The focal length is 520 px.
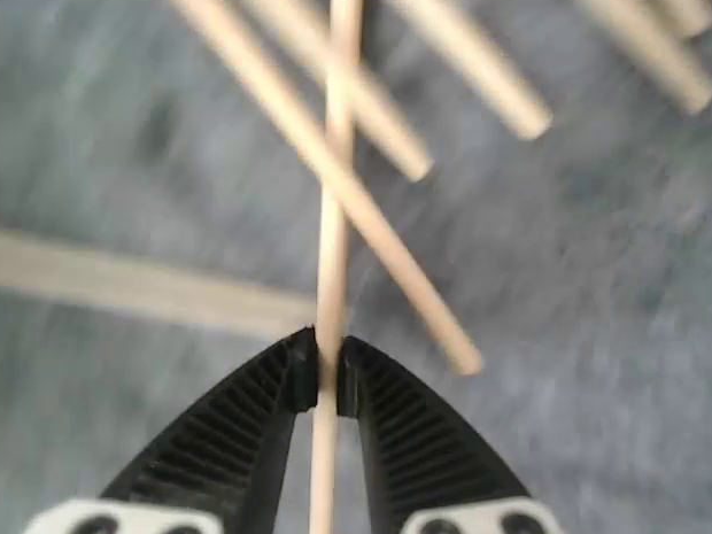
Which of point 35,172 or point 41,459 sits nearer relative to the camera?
point 35,172

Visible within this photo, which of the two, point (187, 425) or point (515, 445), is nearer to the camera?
point (187, 425)

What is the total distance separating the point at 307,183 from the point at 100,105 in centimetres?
4.5

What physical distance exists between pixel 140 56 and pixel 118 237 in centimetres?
4.0

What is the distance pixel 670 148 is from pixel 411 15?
0.062m

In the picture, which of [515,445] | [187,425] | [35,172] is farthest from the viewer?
[515,445]

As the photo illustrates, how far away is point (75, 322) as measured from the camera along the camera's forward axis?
0.430 ft

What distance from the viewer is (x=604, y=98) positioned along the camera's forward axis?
0.350 ft

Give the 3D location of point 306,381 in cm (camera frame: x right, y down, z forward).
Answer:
(-1.1, 2.5, 11.5)

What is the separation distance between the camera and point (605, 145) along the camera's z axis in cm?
11.1

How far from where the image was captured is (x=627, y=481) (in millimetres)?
151

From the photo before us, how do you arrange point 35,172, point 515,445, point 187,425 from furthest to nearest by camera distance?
point 515,445 → point 35,172 → point 187,425

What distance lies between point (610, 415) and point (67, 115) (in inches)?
5.99

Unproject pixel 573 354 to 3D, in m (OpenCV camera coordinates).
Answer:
(0.056, 0.023, 0.133)

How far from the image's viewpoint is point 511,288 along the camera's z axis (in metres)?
0.125

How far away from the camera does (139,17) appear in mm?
102

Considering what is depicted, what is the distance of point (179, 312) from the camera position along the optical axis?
12.9 cm

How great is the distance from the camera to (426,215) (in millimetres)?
118

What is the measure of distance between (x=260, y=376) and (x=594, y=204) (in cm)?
8.3

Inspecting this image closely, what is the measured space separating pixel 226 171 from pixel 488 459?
0.258 feet

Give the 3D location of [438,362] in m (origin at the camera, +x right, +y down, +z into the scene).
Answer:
(0.021, 0.025, 0.134)

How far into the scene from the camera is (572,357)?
13.4 cm

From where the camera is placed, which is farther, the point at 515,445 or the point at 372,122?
the point at 515,445
